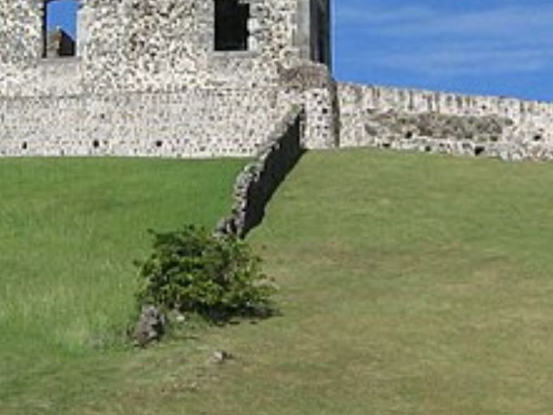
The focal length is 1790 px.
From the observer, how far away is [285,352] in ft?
74.0

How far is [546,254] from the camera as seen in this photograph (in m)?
28.5

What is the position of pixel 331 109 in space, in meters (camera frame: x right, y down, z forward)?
(1.22, -2.16, 39.58)

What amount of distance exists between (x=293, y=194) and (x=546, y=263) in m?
6.39

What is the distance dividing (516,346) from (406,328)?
5.08ft

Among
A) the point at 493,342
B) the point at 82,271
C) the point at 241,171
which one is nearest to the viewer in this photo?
the point at 493,342

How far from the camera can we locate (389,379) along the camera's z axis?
21.3 meters

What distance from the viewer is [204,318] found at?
24.4 metres

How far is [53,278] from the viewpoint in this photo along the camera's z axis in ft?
89.8

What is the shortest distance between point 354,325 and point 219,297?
196 centimetres

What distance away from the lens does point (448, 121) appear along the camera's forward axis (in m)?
39.7

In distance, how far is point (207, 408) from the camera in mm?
20175

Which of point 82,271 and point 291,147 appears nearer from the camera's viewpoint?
point 82,271

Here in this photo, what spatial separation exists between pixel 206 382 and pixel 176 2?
24102mm

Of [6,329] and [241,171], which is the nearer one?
[6,329]

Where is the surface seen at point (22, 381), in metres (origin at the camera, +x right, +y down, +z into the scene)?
(-3.01, 2.05, 21.13)

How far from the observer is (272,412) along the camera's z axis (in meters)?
20.0

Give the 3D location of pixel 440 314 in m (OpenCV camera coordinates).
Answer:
(2.24, 1.46, 24.50)

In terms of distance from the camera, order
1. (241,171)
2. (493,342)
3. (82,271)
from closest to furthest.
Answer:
1. (493,342)
2. (82,271)
3. (241,171)

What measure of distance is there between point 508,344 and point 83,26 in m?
23.8

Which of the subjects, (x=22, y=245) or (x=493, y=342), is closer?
(x=493, y=342)

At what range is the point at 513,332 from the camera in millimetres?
23646

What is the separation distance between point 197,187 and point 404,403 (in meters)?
13.8
